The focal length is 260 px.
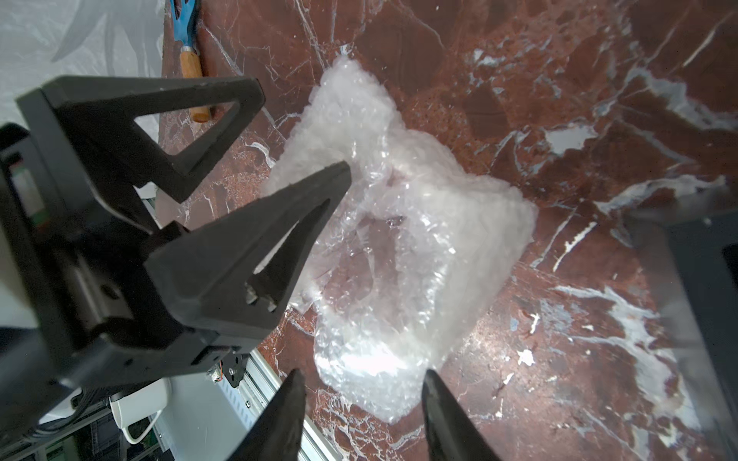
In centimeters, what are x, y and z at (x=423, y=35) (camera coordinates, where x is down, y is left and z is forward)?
(-12.5, -4.3, 17.7)

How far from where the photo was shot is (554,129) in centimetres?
14.3

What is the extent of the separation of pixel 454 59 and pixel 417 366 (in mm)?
172

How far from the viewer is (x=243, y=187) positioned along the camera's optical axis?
321 millimetres

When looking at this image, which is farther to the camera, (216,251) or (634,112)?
(634,112)

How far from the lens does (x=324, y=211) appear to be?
4.56 inches

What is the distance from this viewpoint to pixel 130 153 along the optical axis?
4.74 inches

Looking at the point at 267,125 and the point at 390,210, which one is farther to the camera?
the point at 267,125

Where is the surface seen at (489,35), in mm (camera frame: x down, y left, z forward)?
(-110, -78, 155)

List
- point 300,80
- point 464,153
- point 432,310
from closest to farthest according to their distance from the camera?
point 432,310 < point 464,153 < point 300,80

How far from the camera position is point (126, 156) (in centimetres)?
11.9

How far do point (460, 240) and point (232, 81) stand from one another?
0.424 ft

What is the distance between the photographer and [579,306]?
146 mm

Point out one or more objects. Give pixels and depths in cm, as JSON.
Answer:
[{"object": "bubble wrap", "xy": [403, 243], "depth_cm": 10.9}]

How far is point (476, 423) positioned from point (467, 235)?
16.6 centimetres

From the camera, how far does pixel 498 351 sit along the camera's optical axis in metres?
0.173

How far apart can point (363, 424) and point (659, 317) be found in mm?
234

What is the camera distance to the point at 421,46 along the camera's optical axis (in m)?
0.179
